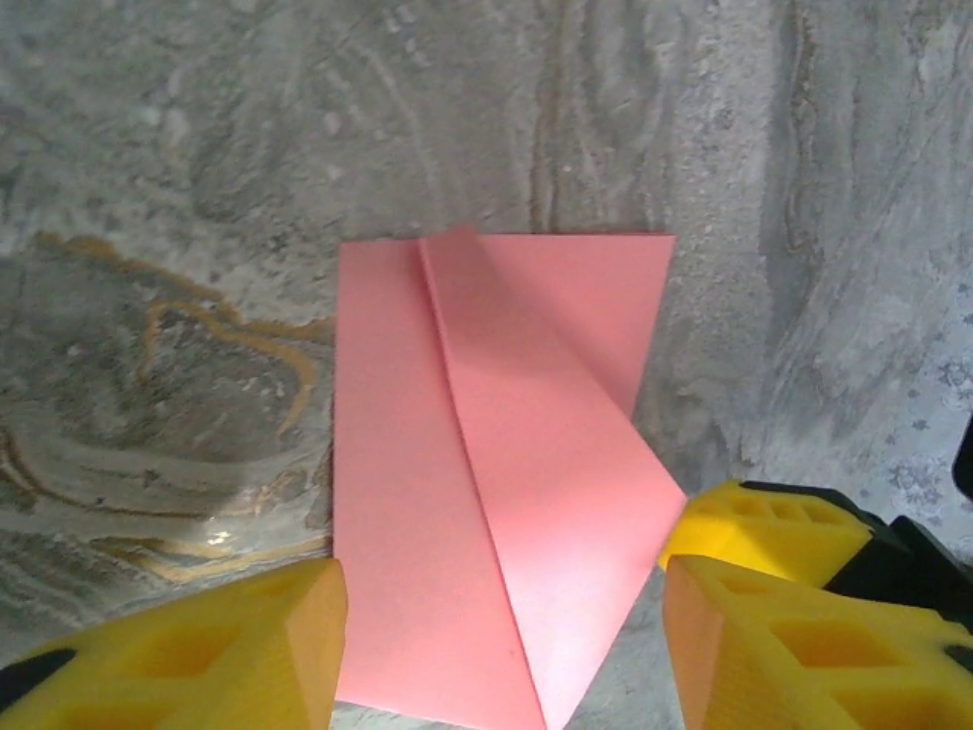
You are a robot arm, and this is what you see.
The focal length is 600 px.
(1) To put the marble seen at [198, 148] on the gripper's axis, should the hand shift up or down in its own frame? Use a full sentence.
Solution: In the gripper's frame, the vertical direction toward the marble seen at [198, 148] is up.
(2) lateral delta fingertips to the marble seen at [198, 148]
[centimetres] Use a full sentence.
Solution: The side-to-side move that centers the gripper on the marble seen at [198, 148] is 3.9 cm to the left.
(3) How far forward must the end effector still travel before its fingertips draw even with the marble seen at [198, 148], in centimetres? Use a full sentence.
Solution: Ignoring sideways offset, the marble seen at [198, 148] is ahead of the fingertips along the gripper's axis by 1.0 cm.
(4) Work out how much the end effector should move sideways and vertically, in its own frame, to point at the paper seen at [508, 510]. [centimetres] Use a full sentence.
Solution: The alignment correction needed for the paper seen at [508, 510] in gripper coordinates is 0.2 cm to the right and 2.5 cm down.
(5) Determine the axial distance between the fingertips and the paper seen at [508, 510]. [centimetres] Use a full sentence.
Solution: Along the gripper's pointing direction, the paper seen at [508, 510] lies ahead of the fingertips by 5.0 cm.
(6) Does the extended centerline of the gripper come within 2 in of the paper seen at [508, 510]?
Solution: yes
